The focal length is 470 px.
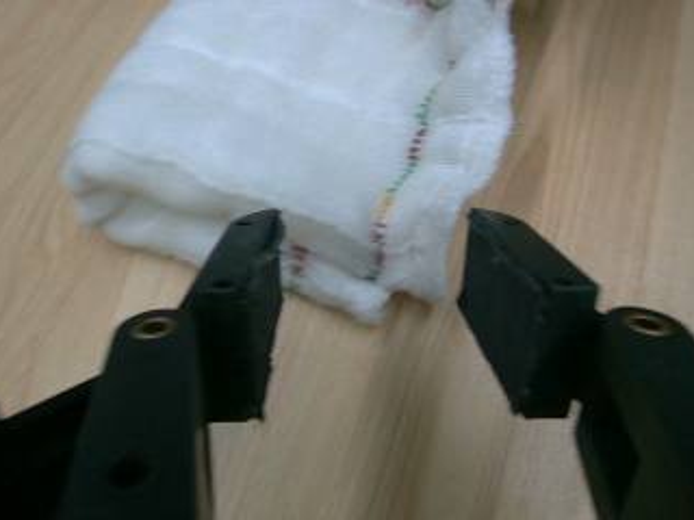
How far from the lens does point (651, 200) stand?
0.153m

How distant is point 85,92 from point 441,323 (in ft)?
0.591

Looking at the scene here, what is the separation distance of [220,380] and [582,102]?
16.1 cm

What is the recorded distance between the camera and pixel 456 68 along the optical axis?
0.148 meters

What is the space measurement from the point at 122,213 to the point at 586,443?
15.1 centimetres

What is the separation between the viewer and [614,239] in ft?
0.487

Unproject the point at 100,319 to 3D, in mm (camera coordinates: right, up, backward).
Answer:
(-83, -20, -158)

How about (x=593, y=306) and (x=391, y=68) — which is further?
(x=391, y=68)

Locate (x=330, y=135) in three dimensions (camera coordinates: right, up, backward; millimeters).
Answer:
(-5, 39, -147)

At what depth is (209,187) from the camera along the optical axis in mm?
140

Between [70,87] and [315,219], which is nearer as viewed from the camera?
[315,219]

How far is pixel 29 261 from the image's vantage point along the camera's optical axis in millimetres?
171

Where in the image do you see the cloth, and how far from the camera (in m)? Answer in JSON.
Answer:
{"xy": [296, 131], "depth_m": 0.146}

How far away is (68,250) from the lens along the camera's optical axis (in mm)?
171

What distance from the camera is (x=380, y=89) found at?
15.6 cm

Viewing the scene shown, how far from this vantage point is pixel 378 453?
0.131 meters

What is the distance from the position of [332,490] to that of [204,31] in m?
0.149

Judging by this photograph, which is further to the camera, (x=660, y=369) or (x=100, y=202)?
(x=100, y=202)
